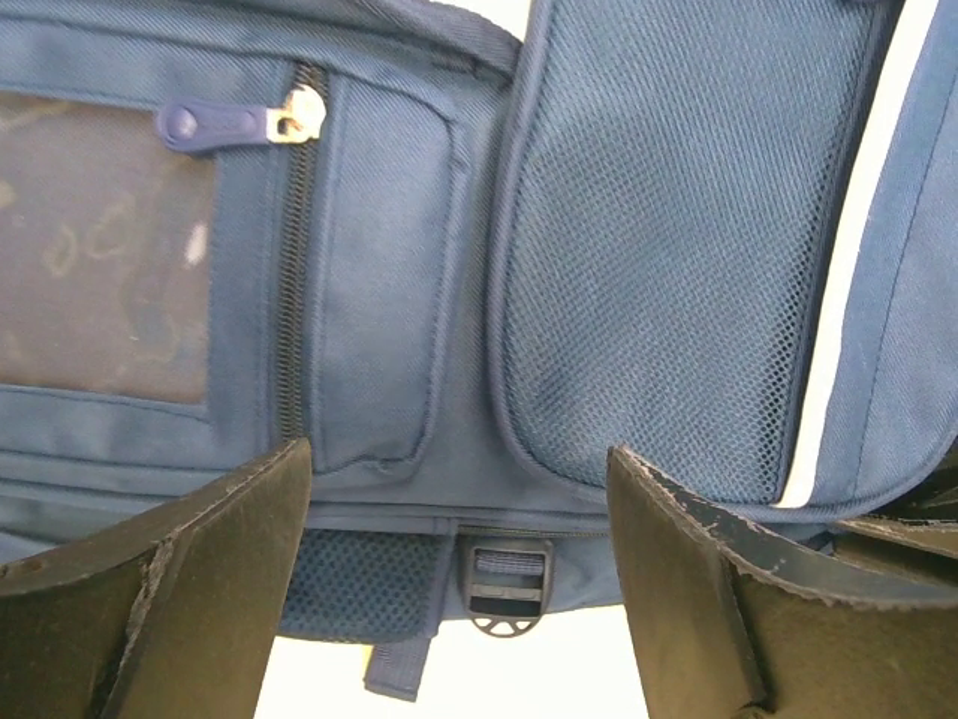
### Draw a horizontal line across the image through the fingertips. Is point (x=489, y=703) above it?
no

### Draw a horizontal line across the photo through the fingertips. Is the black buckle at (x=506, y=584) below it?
yes

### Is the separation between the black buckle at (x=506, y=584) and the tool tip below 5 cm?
no

